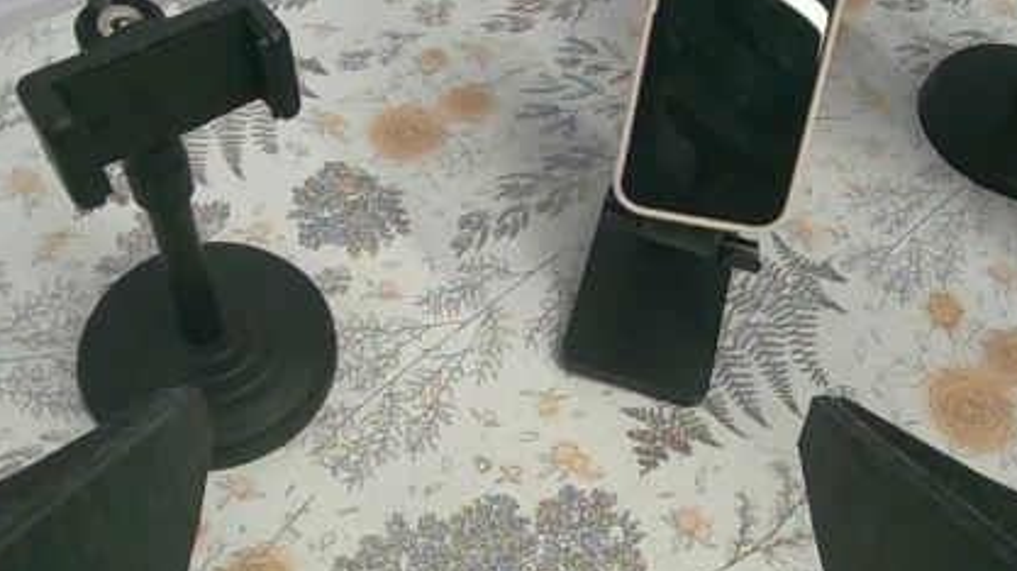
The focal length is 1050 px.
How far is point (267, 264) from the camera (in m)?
0.490
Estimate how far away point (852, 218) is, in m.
0.555
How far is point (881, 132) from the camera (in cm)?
59.3
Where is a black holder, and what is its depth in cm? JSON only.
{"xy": [213, 320], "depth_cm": 44.4}
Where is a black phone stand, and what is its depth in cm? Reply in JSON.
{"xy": [659, 357], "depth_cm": 48.7}
